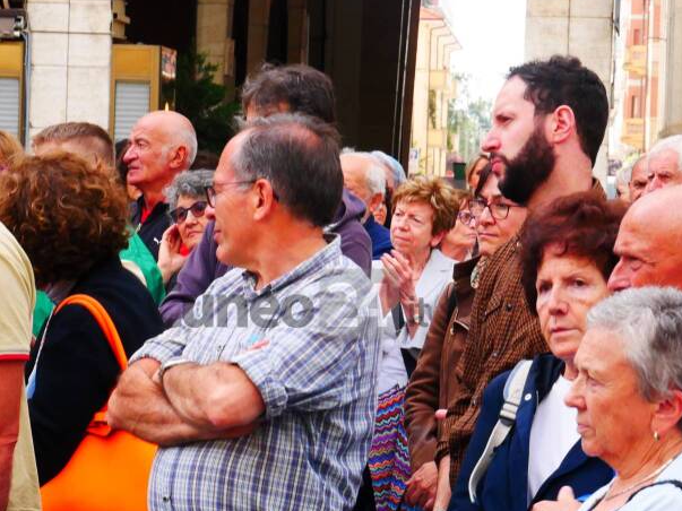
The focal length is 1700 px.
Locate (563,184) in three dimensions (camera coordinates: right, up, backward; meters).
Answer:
(0.66, 0.21, -5.07)

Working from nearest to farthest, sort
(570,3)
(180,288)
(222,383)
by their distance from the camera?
(222,383), (180,288), (570,3)

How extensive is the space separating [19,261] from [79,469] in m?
0.87

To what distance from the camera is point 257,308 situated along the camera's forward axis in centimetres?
425

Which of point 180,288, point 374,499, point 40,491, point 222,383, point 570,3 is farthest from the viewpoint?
point 570,3

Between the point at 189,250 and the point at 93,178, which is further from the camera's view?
the point at 189,250

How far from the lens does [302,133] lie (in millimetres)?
4287

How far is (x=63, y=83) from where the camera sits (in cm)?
1808

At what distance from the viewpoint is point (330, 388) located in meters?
4.08

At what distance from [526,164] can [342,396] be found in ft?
4.11

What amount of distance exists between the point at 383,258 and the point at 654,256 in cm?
284

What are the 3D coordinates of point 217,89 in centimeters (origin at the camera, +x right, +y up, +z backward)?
(-142, 191, -1971)

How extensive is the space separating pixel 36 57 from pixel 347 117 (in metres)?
22.5

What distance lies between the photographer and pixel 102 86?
18094 mm

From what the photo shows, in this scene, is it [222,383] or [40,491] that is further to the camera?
[40,491]

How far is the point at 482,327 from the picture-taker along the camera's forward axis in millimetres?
5018

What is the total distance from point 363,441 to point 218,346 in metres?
0.44

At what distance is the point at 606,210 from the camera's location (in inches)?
173

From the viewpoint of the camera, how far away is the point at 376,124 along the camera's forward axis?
139 ft

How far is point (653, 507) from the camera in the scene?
10.6ft

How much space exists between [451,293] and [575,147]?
0.75 m

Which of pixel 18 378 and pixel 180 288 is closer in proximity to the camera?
pixel 18 378

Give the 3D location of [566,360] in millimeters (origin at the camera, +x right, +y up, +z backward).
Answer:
(557, -259, -4244)
